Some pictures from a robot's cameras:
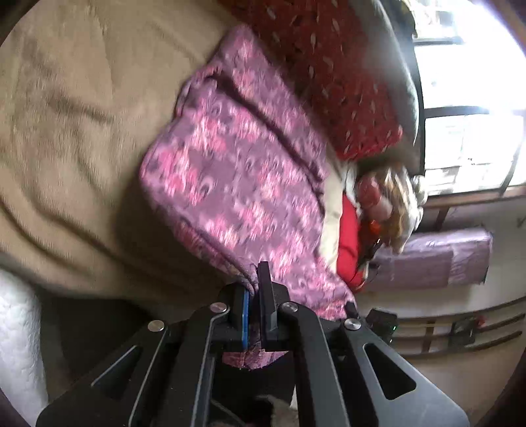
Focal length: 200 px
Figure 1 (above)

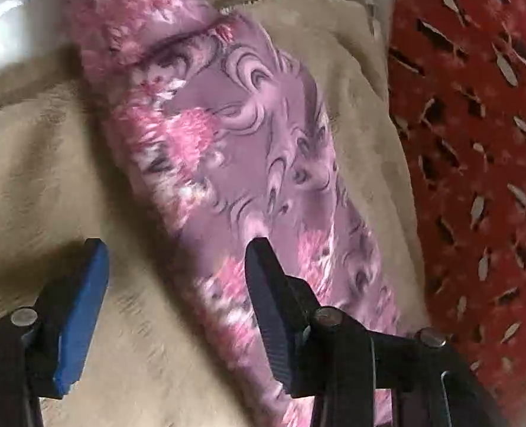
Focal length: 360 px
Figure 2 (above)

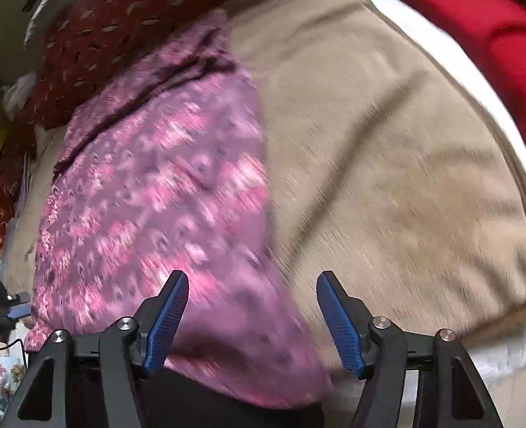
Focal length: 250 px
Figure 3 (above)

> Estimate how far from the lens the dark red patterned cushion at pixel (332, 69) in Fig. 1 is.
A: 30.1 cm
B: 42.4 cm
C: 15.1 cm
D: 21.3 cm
B
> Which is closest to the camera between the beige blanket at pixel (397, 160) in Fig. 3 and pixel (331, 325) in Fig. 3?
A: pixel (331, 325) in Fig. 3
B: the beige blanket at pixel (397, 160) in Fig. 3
A
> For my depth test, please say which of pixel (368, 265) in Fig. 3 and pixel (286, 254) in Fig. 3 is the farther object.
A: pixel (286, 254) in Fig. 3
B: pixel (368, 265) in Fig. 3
A
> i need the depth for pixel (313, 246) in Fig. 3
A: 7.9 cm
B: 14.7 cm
B
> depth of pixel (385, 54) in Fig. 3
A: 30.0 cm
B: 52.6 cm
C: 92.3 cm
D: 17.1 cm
D
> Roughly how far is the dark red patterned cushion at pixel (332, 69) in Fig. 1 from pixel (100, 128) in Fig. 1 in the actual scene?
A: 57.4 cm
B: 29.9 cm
A
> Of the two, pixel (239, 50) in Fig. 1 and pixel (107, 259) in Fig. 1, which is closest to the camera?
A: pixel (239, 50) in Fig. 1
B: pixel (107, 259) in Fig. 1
B
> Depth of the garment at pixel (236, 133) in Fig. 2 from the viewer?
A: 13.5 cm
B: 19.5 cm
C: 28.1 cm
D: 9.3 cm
A
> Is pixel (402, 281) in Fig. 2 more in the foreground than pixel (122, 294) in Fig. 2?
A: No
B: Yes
A
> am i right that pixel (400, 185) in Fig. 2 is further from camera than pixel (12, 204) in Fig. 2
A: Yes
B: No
A
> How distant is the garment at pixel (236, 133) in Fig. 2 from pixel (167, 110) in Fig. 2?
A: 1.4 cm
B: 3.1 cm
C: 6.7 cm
B
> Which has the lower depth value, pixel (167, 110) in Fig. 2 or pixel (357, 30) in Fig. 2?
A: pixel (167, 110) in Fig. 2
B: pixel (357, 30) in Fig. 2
A
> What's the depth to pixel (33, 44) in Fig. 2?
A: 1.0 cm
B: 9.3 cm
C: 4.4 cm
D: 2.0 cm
B
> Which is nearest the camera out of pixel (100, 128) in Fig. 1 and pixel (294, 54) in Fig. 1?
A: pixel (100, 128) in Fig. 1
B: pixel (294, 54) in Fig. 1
A
